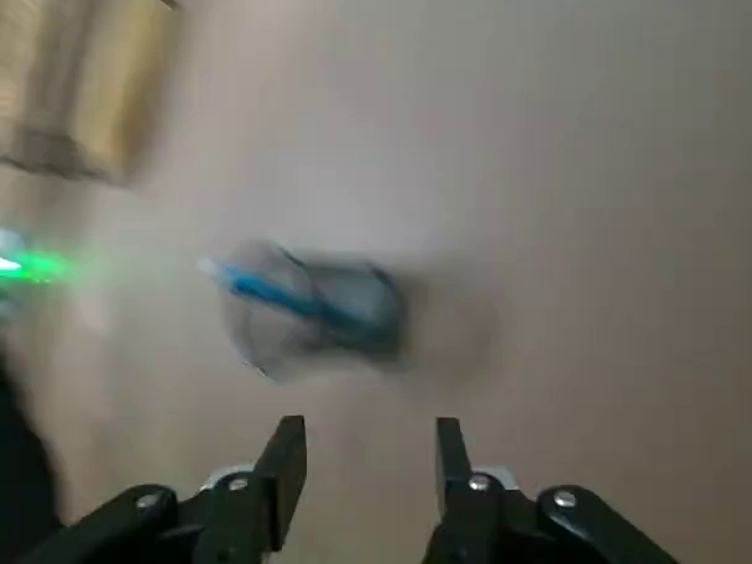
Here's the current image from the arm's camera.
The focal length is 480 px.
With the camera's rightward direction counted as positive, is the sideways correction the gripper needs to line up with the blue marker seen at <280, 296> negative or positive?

negative

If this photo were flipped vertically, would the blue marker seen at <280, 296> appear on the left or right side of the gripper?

left

